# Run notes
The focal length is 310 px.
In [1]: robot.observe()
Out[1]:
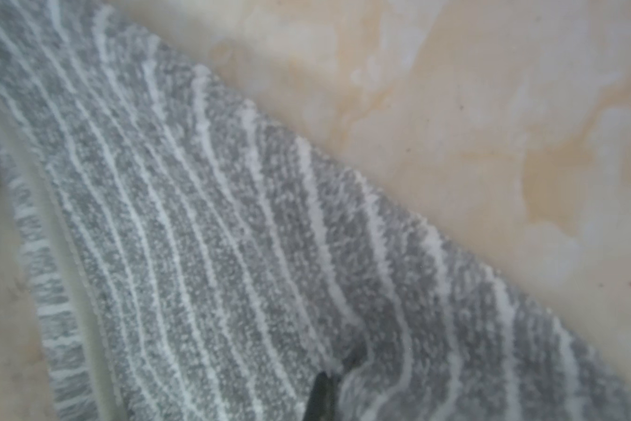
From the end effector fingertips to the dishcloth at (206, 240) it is 6.1 centimeters.
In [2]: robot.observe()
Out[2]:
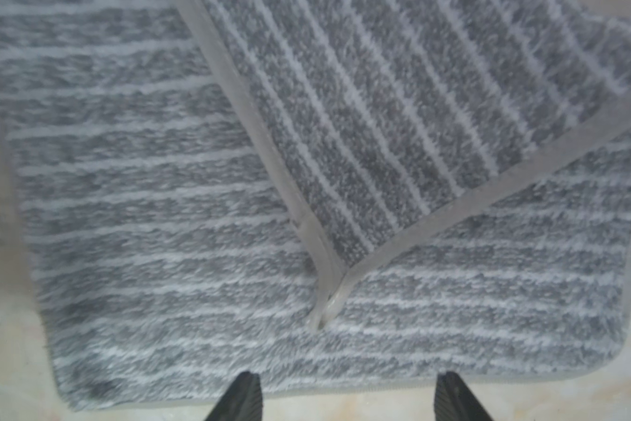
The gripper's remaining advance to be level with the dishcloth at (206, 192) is 4.6 centimeters.
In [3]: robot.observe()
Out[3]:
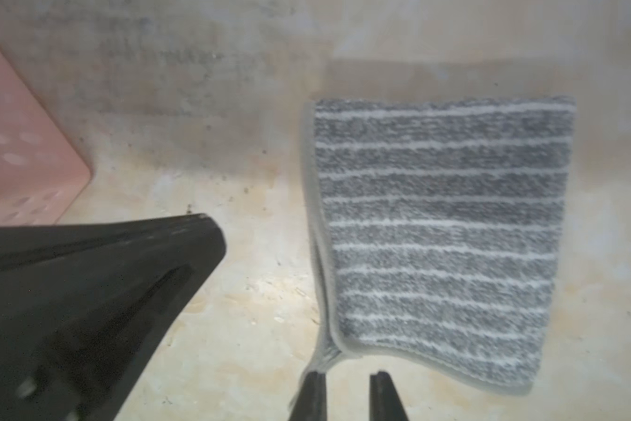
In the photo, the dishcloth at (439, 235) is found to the right of the gripper.
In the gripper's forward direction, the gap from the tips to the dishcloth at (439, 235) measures 6.8 centimeters.
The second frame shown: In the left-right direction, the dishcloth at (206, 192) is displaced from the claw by 6.0 centimeters to the left.
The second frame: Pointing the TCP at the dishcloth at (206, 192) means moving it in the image up.
